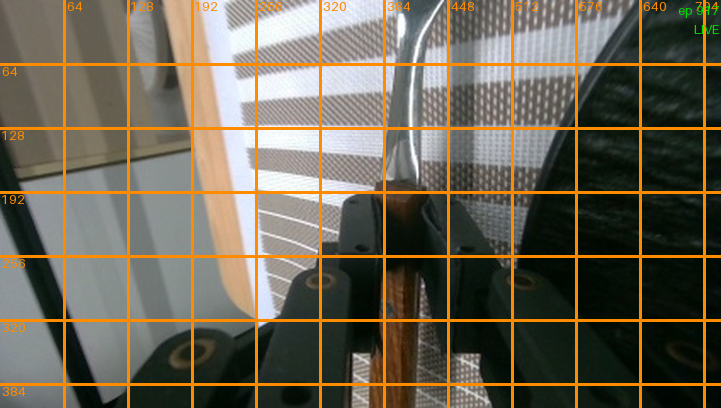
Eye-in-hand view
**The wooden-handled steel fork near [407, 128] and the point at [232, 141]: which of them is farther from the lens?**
the point at [232, 141]

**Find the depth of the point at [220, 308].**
about 1254 mm

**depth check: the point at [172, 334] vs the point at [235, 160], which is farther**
the point at [172, 334]

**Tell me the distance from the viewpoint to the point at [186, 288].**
about 1176 mm

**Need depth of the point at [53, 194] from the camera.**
about 938 mm

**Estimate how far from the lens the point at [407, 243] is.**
about 89 mm

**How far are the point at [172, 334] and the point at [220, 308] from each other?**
about 159 mm

